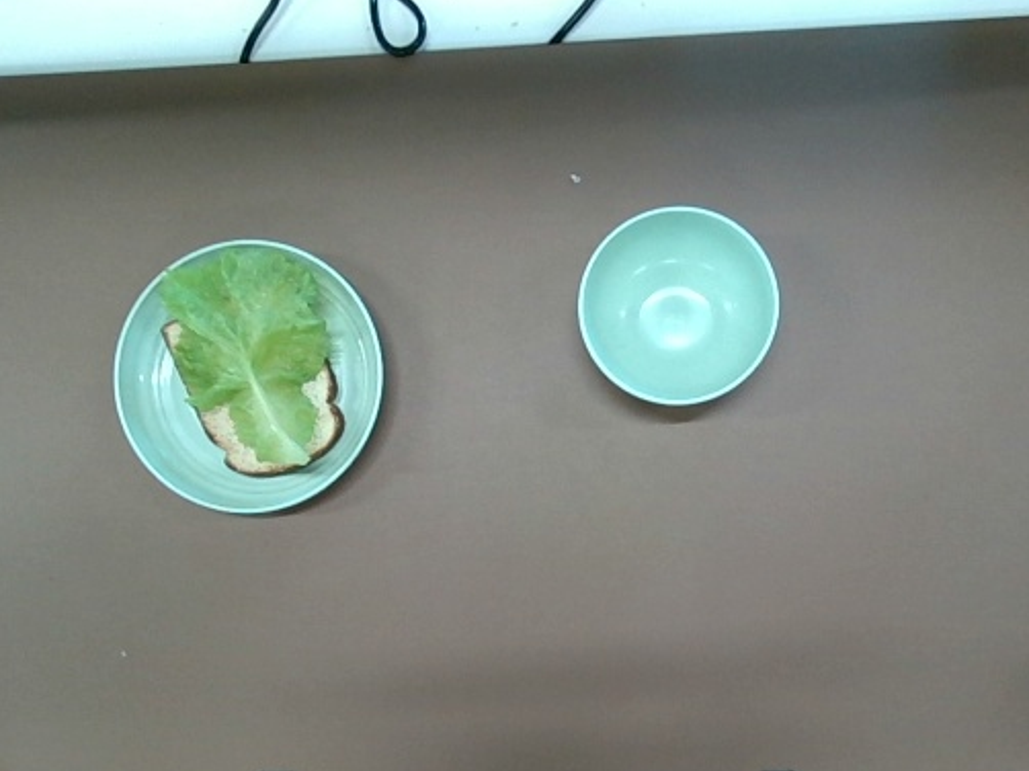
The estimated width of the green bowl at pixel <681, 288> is 136 mm.
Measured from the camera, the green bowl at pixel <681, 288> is 575 mm away.
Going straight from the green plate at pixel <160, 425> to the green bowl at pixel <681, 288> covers 398 mm.
